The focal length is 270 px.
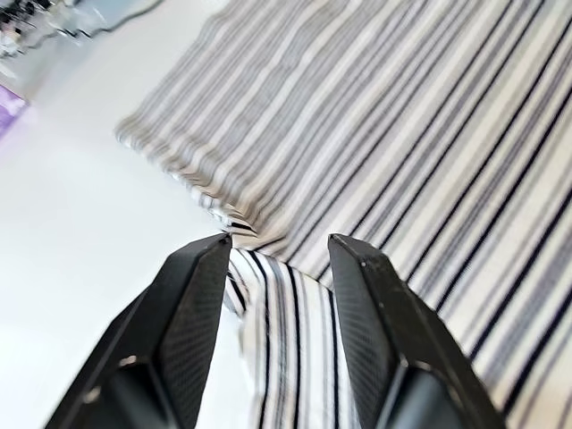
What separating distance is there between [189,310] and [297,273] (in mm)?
105

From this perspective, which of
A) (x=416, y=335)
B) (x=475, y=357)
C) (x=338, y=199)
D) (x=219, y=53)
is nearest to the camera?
(x=416, y=335)

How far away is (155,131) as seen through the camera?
0.949ft

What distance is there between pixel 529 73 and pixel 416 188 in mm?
96

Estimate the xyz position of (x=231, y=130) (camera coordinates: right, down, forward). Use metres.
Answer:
(-0.050, -0.087, 0.241)

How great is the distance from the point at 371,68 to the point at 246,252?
16.7cm

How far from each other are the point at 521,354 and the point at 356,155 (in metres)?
0.13

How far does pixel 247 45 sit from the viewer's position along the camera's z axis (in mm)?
287

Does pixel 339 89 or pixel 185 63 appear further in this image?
pixel 185 63

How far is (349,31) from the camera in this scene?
23.1cm

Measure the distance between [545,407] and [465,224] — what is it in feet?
0.28

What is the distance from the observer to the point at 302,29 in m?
0.26

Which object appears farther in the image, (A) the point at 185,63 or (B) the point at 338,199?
(A) the point at 185,63

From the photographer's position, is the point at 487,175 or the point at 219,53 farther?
the point at 219,53

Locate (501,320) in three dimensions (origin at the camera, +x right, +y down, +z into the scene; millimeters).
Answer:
(97, 41, 123)

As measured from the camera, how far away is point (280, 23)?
0.911ft

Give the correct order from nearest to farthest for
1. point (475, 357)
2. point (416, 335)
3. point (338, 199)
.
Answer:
point (416, 335) → point (475, 357) → point (338, 199)

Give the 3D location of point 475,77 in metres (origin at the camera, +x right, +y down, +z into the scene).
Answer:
(0.120, -0.096, 0.171)

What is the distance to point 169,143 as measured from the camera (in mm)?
270

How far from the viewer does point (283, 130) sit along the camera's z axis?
8.47 inches

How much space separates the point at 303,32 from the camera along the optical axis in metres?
0.26

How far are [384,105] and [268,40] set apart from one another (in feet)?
0.53

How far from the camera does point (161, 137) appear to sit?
280mm
